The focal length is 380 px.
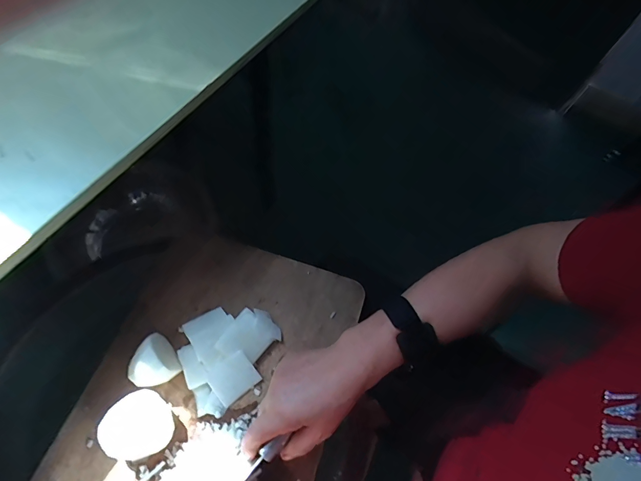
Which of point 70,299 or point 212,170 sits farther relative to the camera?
point 212,170

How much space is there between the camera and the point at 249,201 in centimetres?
133.4

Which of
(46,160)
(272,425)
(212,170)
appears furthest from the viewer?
(212,170)

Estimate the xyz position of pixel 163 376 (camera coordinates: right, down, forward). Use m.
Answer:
(-0.178, 0.155, 0.431)

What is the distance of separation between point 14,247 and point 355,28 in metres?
0.770

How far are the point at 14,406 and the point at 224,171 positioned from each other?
933 mm

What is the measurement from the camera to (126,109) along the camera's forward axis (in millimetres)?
423

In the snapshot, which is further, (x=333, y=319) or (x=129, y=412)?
(x=333, y=319)

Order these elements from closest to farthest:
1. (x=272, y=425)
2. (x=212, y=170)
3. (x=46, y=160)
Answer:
1. (x=272, y=425)
2. (x=46, y=160)
3. (x=212, y=170)

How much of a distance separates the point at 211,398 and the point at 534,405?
0.346 metres

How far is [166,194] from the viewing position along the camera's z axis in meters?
1.190

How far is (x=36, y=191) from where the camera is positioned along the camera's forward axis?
357 mm

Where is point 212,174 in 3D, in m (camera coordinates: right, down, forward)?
(-0.366, -0.224, 1.284)

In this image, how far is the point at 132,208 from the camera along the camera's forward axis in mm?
1150

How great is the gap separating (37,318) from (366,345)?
446 mm

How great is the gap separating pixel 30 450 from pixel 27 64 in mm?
463

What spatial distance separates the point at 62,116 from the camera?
408 millimetres

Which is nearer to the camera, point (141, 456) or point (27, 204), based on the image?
point (27, 204)

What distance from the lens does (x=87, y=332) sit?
0.545 m

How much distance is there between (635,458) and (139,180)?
124.1 centimetres

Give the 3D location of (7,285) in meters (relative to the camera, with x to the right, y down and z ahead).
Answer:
(-0.401, 0.058, 0.490)

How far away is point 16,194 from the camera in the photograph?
13.95 inches

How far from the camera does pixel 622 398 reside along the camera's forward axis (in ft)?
0.665
